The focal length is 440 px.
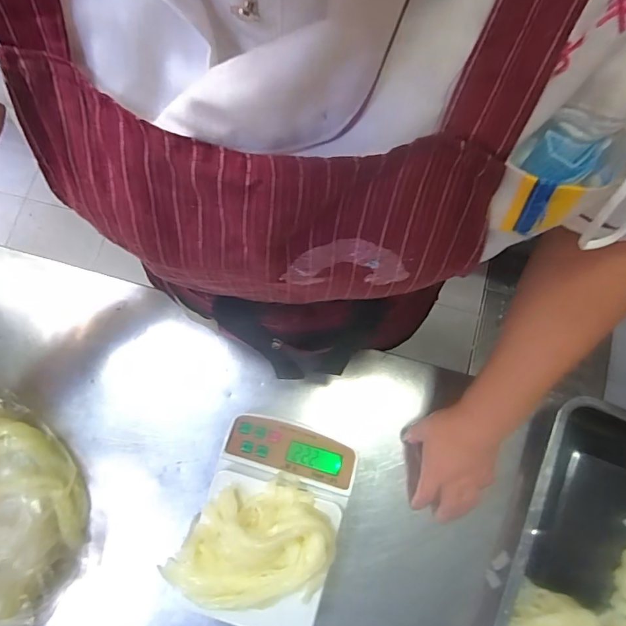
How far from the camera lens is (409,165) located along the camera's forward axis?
0.637 feet

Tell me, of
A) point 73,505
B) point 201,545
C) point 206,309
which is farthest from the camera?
point 73,505

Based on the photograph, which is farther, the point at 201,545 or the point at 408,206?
the point at 201,545

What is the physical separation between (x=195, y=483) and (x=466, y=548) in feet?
1.094

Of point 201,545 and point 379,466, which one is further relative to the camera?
point 379,466

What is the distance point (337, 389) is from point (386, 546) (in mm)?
197

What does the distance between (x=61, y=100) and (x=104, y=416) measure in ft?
1.415

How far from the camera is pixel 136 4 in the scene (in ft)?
0.591

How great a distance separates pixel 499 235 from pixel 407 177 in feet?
0.162

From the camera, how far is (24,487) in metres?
0.465

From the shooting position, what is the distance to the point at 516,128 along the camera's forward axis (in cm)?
17.2

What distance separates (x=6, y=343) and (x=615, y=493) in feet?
2.550

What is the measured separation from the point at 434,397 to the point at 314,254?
372mm

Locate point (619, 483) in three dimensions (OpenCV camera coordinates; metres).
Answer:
(0.368, 0.206, 0.519)

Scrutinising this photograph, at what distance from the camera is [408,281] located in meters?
0.248

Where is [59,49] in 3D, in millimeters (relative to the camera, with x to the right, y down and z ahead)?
(-102, -105, 180)

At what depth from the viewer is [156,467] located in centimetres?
52.1

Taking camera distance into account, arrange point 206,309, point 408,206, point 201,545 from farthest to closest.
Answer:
point 201,545
point 206,309
point 408,206

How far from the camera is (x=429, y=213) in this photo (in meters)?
0.208

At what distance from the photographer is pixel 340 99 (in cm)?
18.2

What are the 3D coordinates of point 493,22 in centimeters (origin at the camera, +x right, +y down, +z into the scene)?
(6.3, -10.2, 16.2)

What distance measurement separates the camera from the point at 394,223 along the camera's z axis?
0.704ft

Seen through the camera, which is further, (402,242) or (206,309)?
(206,309)
